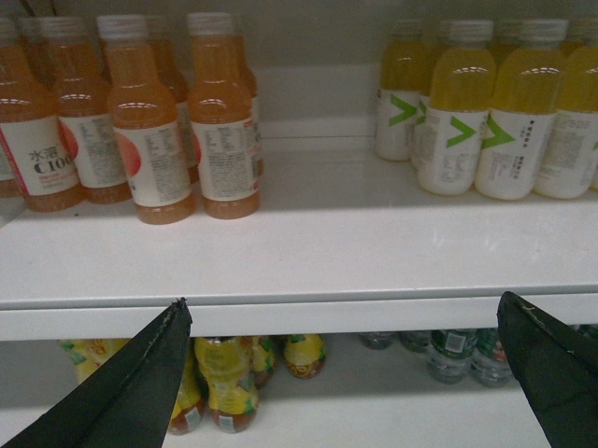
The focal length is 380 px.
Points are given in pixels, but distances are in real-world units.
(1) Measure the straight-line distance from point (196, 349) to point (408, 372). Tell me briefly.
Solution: The distance from point (196, 349) to point (408, 372) is 33.1 cm.
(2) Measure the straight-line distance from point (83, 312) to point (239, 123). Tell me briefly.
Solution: The distance from point (83, 312) to point (239, 123) is 21.4 cm.
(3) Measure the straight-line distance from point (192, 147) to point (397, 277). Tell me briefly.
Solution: The distance from point (192, 147) to point (397, 277) is 24.9 cm.
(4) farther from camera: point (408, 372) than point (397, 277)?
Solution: yes
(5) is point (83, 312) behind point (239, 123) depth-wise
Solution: no
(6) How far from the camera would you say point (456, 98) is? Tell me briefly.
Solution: Looking through the camera, point (456, 98) is about 38.7 cm away.
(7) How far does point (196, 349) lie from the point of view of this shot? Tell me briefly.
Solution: From the lens, point (196, 349) is about 43.0 cm away.
